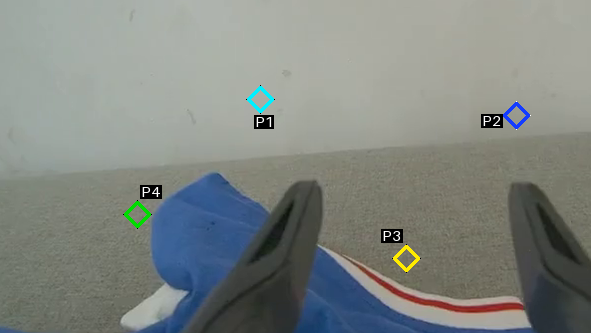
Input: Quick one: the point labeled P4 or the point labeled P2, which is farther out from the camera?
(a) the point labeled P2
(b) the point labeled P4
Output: (a)
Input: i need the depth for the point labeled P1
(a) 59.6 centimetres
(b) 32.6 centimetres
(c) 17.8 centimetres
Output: (a)
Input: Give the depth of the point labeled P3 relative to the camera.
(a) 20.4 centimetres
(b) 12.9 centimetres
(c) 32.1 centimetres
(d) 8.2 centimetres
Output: (c)
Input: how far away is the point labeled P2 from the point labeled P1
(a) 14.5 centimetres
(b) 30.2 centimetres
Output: (b)
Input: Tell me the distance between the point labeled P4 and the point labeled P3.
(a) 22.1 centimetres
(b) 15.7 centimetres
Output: (a)
